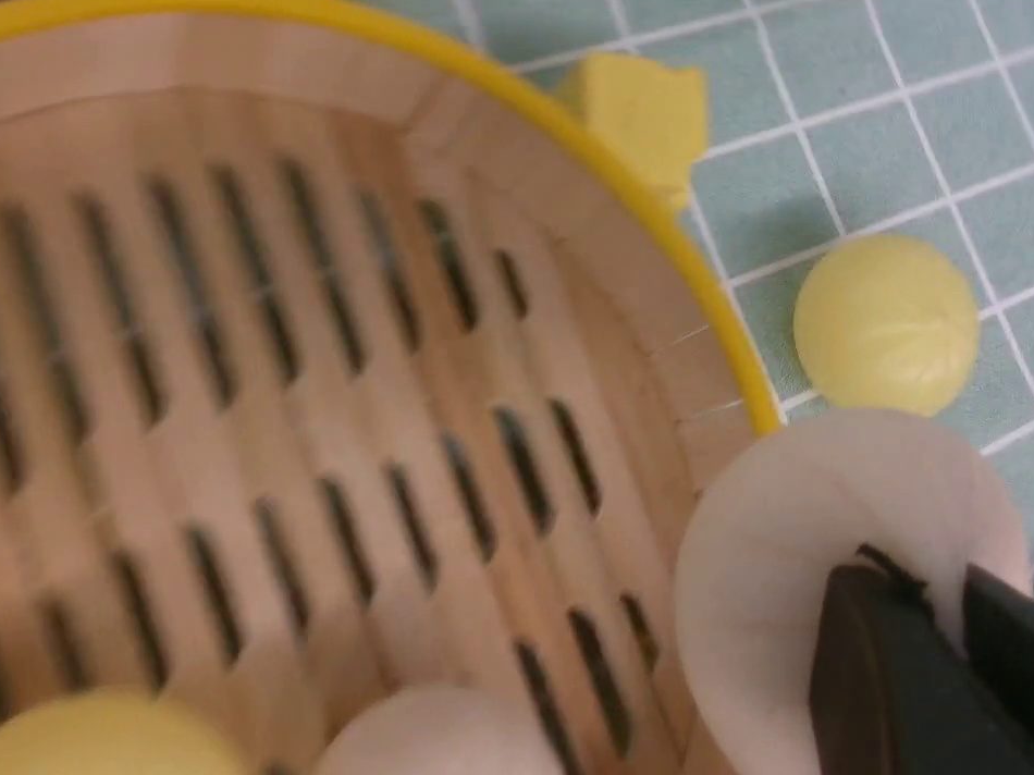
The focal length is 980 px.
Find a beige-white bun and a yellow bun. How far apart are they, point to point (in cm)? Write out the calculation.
Beige-white bun: pixel (442, 729), depth ≈ 17.8 cm
Yellow bun: pixel (887, 335), depth ≈ 26.4 cm
Offset across the image ≈ 13.6 cm
Depth offset = 26.4 - 17.8 = 8.6 cm
Total distance = √(offset across the image² + depth offset²) = √(13.6² + 8.6²) = 16.1 cm
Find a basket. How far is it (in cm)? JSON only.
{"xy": [296, 395], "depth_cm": 20.8}
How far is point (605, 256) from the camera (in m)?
0.235
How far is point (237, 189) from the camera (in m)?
0.216
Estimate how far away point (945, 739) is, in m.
0.083
